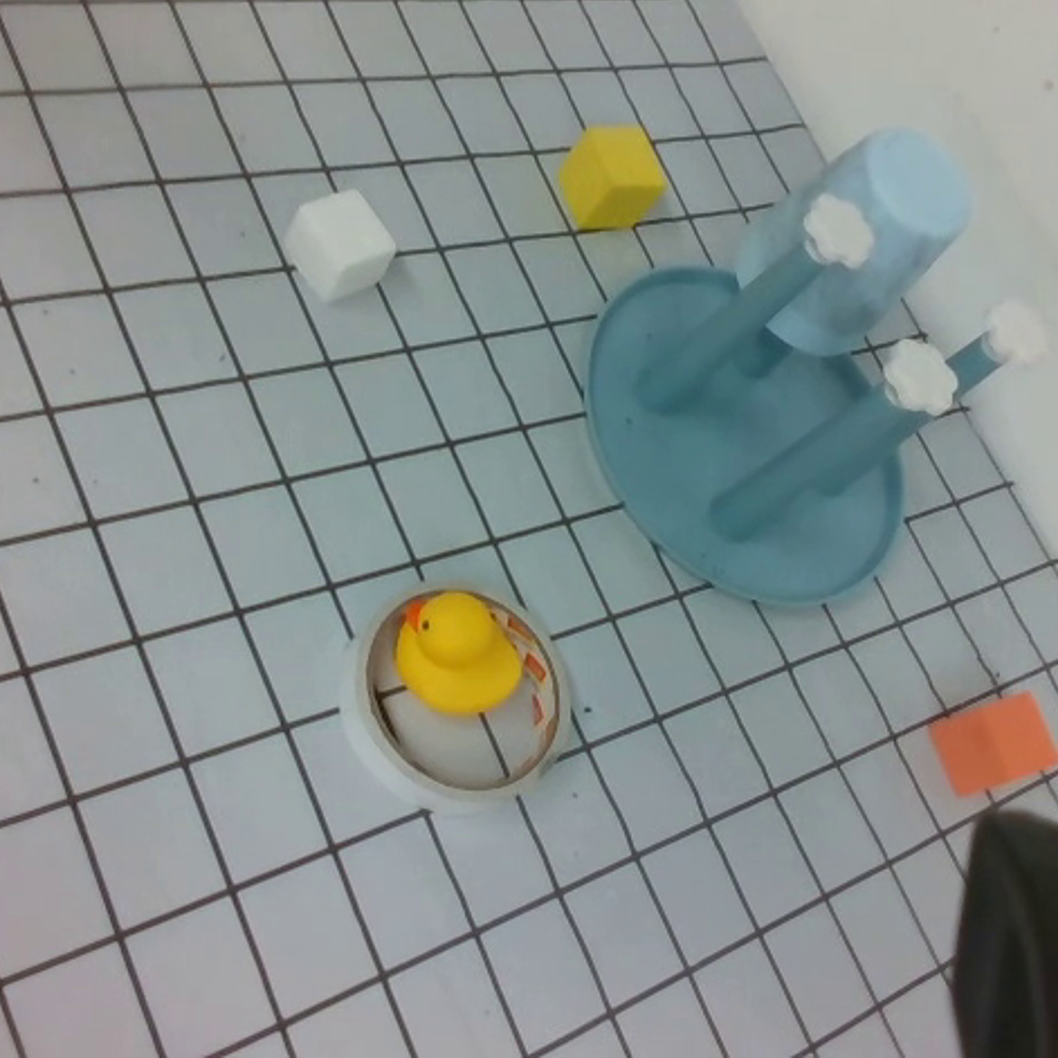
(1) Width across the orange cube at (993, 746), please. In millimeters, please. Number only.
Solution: 52
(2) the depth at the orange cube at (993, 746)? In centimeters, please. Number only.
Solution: 63.2
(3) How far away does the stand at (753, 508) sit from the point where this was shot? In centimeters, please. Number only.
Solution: 62.2
